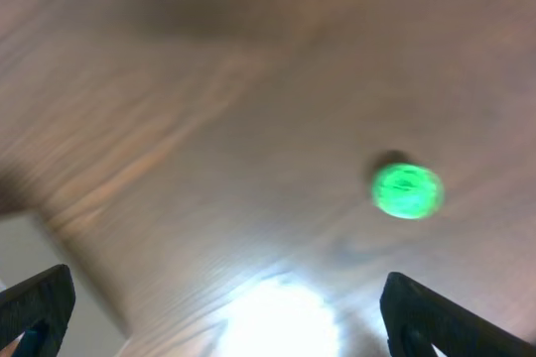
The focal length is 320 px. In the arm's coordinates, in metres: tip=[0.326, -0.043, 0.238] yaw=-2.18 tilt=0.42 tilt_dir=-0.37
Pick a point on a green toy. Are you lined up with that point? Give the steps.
Green toy: pixel (408, 192)
Going straight down, the gripper lands at: (251, 205)
Offset right in the picture ≈ 0.147 m
Offset up in the picture ≈ 0.017 m
Picture right, in the arm's axes = (cos(yaw), sin(yaw)) = (cos(-2.18), sin(-2.18)) = (-0.572, -0.820)
Picture up, in the arm's axes = (-sin(yaw), cos(yaw)) = (0.820, -0.572)
Move = offset right × picture right + offset up × picture up = 0.147 × (-0.572, -0.820) + 0.017 × (0.820, -0.572) = (-0.070, -0.130) m
Goal = tip + move = (0.326, -0.043) + (-0.070, -0.130) = (0.256, -0.173) m
Length of the move = √((-0.070)² + (-0.130)²) = 0.148 m
Lined up (within 0.02 m)? 0.148 ≥ 0.02, so no
